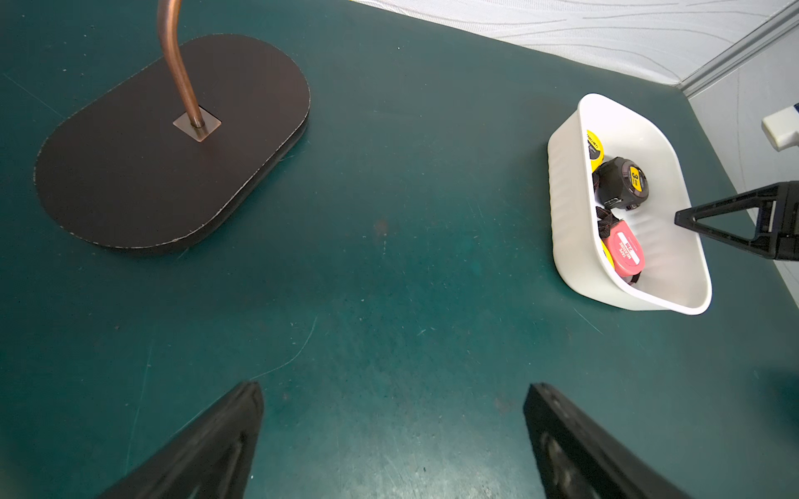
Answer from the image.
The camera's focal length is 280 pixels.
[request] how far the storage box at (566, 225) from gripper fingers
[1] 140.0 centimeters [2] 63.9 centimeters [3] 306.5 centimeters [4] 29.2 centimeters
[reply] 4
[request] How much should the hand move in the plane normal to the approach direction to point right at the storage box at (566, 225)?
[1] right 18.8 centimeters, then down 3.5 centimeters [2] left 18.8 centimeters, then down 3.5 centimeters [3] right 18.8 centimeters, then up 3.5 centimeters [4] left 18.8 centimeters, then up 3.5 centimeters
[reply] 1
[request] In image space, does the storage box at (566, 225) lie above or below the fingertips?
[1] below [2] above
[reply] 2
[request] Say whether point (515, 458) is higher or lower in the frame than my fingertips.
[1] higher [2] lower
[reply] 2
